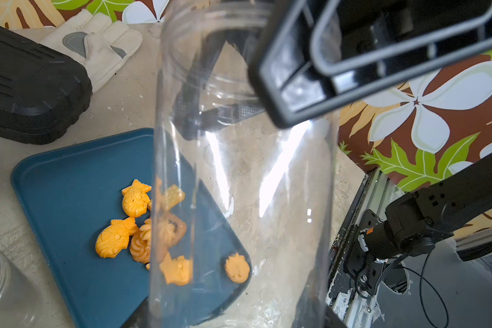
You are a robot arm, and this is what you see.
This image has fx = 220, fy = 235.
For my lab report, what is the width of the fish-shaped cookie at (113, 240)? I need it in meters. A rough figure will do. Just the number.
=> 0.03
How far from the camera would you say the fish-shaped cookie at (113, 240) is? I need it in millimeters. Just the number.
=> 279
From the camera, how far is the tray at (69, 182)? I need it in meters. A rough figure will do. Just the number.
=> 0.31
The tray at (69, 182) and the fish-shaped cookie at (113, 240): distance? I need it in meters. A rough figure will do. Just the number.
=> 0.11
